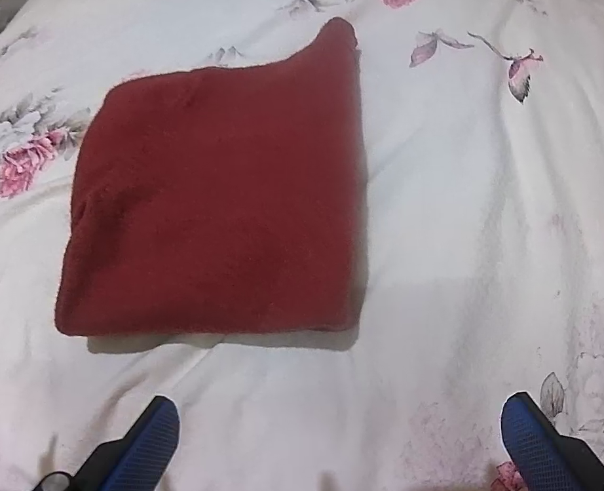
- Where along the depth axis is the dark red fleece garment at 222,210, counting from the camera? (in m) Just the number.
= 0.295
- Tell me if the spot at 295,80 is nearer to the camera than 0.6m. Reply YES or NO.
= YES
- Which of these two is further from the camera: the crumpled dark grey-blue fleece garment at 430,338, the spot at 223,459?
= No crumpled dark grey-blue fleece garment in view
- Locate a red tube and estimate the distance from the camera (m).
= Not in the image
